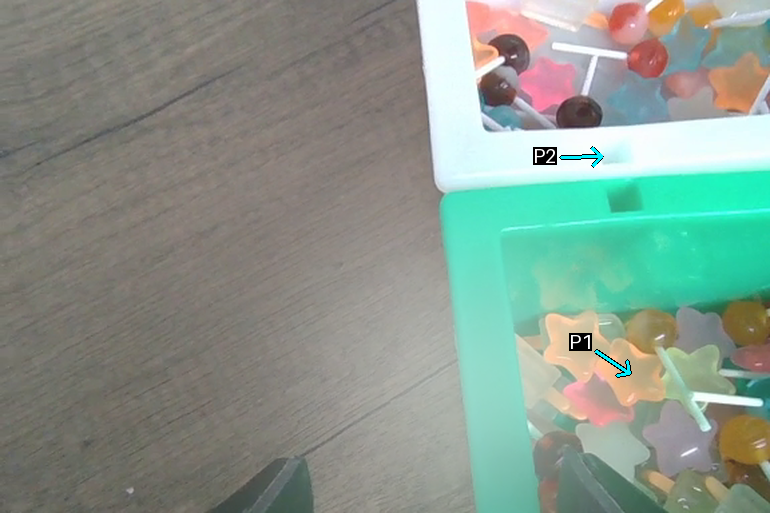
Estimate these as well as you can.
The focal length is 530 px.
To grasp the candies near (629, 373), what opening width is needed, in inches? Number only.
0.8
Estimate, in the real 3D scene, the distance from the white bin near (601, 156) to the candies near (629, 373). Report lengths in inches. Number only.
3.0
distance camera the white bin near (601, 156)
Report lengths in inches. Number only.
4.0
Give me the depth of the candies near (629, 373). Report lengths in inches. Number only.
6.0
